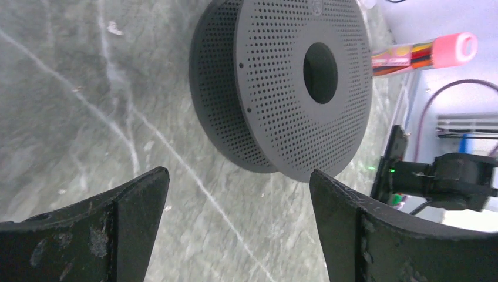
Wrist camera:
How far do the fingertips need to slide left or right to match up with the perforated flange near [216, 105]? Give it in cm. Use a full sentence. The sideways correction needed to align the end effector with the perforated flange near [216, 105] is 2.3 centimetres left.
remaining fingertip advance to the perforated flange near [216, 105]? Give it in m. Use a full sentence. The approach depth from the fingertips to the perforated flange near [216, 105] is about 0.091 metres.
